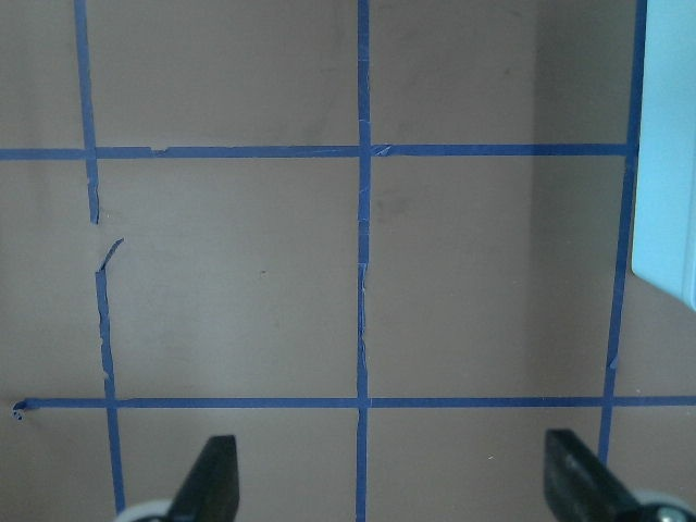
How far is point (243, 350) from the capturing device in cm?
48.6

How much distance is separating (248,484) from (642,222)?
1.474 ft

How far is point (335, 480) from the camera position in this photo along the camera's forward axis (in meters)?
0.511

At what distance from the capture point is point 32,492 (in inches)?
20.30

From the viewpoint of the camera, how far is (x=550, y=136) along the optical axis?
44.7cm

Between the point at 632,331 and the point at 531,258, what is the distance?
12.3 cm

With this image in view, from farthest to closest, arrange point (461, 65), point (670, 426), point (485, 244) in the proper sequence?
point (670, 426), point (485, 244), point (461, 65)

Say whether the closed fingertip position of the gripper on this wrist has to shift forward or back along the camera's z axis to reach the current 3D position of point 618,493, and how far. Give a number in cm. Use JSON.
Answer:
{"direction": "back", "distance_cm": 4.9}

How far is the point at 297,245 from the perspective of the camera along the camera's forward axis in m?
0.466

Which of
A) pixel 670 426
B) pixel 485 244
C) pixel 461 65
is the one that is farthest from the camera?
pixel 670 426

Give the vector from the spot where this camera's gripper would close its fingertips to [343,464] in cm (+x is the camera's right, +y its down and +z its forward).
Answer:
(-1.9, 14.7, 34.8)

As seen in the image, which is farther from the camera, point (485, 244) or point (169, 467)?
point (169, 467)

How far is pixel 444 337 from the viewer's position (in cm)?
48.3

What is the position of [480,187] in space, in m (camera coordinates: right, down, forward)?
(0.117, -0.066, 0.456)

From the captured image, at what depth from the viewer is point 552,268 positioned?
470 mm

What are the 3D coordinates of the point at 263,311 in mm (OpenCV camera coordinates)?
(-82, 48, 478)

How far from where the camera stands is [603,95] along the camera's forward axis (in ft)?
1.446

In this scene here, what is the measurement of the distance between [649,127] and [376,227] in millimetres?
246

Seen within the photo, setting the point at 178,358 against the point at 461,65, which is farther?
the point at 178,358

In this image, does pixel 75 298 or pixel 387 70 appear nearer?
pixel 387 70

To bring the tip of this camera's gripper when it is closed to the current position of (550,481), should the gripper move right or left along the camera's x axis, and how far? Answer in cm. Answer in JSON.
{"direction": "right", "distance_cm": 4.4}

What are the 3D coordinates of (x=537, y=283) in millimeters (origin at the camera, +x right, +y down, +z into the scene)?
(175, 21, 472)

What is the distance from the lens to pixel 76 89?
44.1 cm

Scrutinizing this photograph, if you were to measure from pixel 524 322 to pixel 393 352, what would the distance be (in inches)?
5.03

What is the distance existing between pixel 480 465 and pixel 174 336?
328 mm

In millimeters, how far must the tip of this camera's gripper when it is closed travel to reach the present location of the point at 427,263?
320

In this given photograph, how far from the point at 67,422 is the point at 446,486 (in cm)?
38.4
